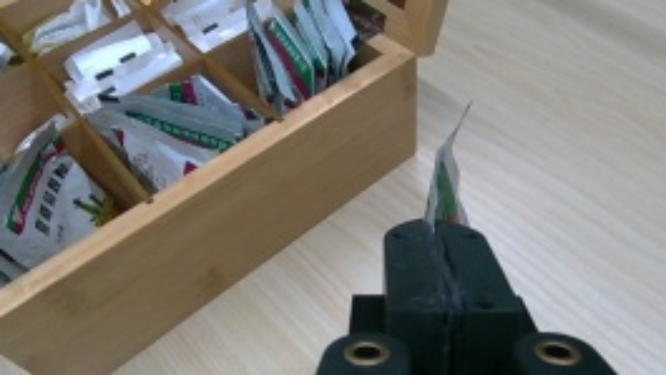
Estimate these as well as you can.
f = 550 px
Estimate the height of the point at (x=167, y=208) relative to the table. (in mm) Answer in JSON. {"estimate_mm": 74}
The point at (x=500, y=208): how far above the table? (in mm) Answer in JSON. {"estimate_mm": 0}
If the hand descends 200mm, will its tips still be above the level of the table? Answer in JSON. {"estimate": false}
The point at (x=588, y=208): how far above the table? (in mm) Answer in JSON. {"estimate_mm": 0}
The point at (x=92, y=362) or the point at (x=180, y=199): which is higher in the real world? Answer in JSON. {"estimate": "point at (x=180, y=199)"}
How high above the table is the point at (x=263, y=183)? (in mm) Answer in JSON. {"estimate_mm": 55}
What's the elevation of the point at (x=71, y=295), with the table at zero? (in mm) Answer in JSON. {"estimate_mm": 62}
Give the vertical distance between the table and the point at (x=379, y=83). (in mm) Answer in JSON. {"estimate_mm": 71}
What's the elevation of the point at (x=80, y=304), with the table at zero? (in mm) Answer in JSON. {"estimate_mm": 56}
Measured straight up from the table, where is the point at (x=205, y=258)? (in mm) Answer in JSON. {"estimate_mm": 34}
